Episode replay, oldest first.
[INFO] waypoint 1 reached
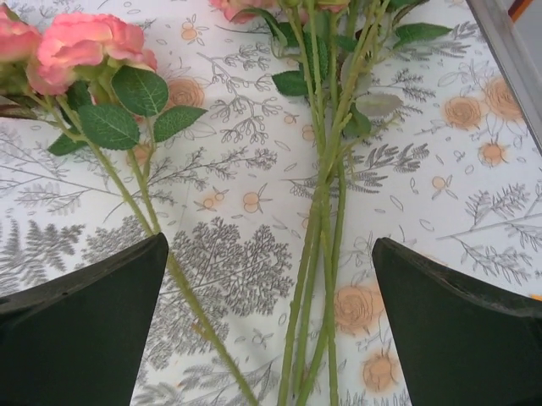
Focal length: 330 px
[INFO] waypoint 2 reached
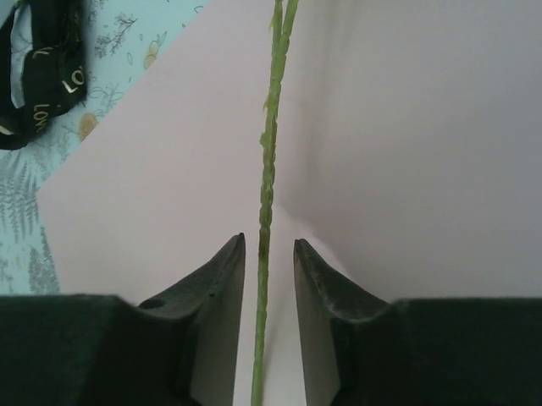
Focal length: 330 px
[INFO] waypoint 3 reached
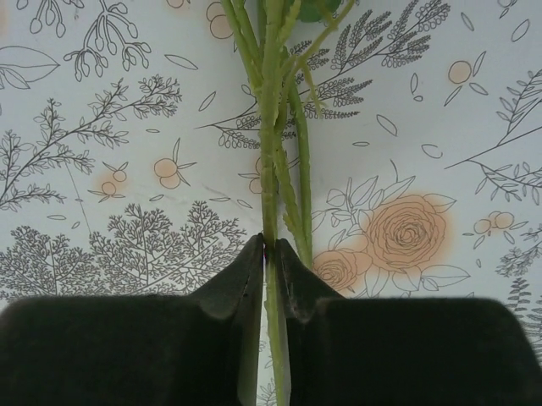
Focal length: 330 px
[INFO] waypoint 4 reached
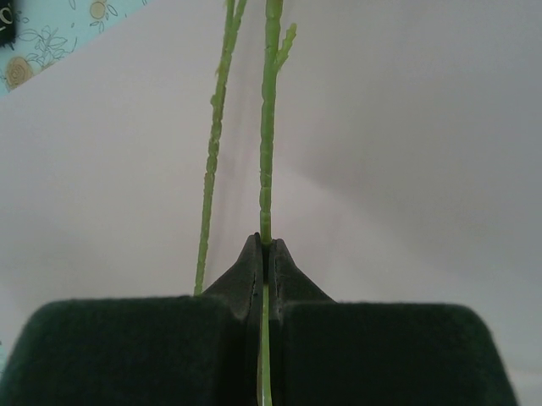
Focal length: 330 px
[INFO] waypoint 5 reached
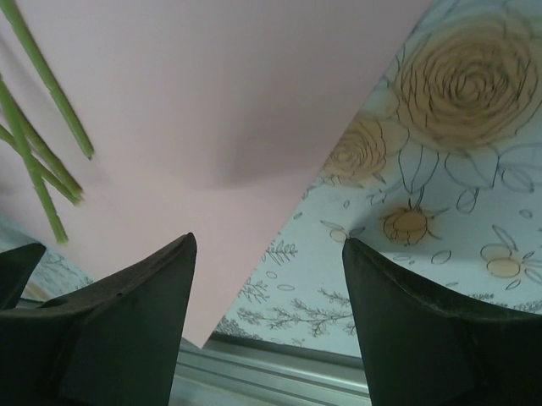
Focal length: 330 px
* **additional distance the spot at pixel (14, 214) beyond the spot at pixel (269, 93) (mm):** 176
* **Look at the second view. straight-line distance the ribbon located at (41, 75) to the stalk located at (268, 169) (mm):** 216
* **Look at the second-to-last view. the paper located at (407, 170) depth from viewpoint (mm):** 164
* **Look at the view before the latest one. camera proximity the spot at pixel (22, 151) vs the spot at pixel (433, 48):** spot at pixel (433, 48)
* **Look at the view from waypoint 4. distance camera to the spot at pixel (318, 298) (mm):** 80
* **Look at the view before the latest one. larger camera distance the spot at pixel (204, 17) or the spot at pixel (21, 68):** spot at pixel (21, 68)
